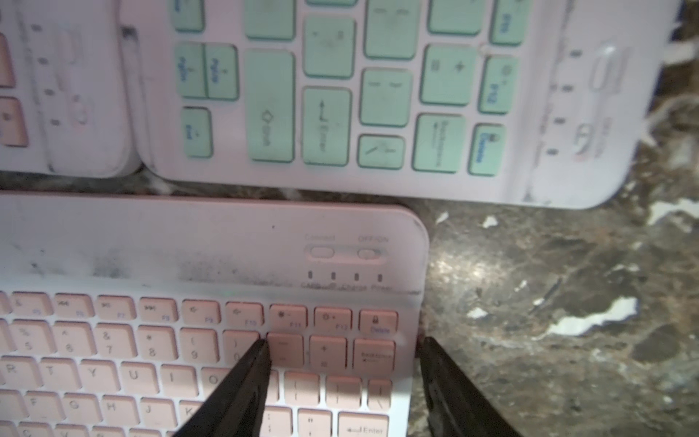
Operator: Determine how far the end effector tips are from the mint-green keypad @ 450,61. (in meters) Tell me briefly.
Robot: Around 0.098 meters to the mint-green keypad @ 450,61.
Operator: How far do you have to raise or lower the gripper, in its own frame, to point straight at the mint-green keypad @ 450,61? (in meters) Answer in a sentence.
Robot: You'd move 0.092 meters up.
